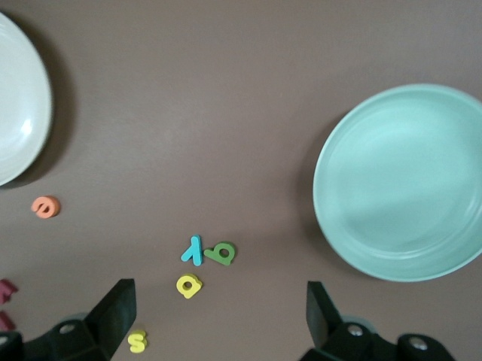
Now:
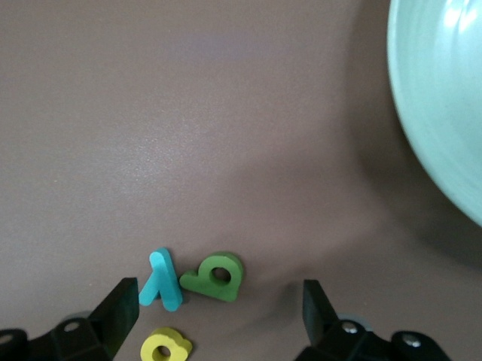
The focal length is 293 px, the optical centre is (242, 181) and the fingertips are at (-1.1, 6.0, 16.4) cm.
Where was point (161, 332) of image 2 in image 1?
[189, 275]
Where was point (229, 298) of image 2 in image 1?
[226, 263]
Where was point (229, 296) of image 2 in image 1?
[226, 263]
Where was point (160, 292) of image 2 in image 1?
[193, 256]
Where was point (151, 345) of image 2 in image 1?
[182, 280]
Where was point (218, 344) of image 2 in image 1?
[216, 285]
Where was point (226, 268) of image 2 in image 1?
[227, 249]
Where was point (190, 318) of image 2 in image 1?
[204, 270]
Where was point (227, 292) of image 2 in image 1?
[226, 260]
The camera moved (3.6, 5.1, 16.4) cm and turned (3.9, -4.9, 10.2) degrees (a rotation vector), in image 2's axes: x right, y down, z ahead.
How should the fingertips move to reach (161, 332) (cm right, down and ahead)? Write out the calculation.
Same point in image 1: (189, 275)
Lens distortion: small
Corrected for the turn = (189, 275) rotated by (-3.9, 4.9, -10.2) degrees = (233, 302)
Parallax in x = 233 - 161 = 72 px
Pixels from centre = 233 - 242 = -9 px
Depth = (focal length * move right - pixels from centre * move ahead) / parallax = (293 * 3.6 - (-9) * 16.4) / 72 = (1054.8 - (-147.6)) / 72 = 1202.4 / 72 = 16.7 cm
Right of the camera = (x - centre x) * depth / focal length = (161 - 242) * 16.7 / 293 = -4.6 cm
Down from the camera = (y - centre y) * depth / focal length = (332 - 181) * 16.7 / 293 = 8.6 cm
From the fingertips = (right, down, depth) - fingertips = (-4.6, 8.6, 16.7) - (-1.1, 6.0, 16.4) = (-3.5, 2.6, 0.3) cm
Is that point where the fingertips would close? no
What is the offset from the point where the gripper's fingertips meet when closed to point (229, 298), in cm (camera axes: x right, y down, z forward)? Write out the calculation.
Same point in image 1: (226, 263)
Lens distortion: small
Corrected for the turn = (226, 263) rotated by (-3.9, 4.9, -10.2) degrees = (268, 284)
Parallax in x = 268 - 229 = 39 px
Pixels from centre = 268 - 242 = 26 px
Depth = (focal length * move right - pixels from centre * move ahead) / parallax = (293 * 3.6 - 26 * 16.4) / 39 = (1054.8 - 426.4) / 39 = 628.4 / 39 = 16.1 cm
Right of the camera = (x - centre x) * depth / focal length = (229 - 242) * 16.1 / 293 = -0.7 cm
Down from the camera = (y - centre y) * depth / focal length = (298 - 181) * 16.1 / 293 = 6.4 cm
From the fingertips = (right, down, depth) - fingertips = (-0.7, 6.4, 16.1) - (-1.1, 6.0, 16.4) = (0.4, 0.4, -0.3) cm
Is that point where the fingertips would close? yes
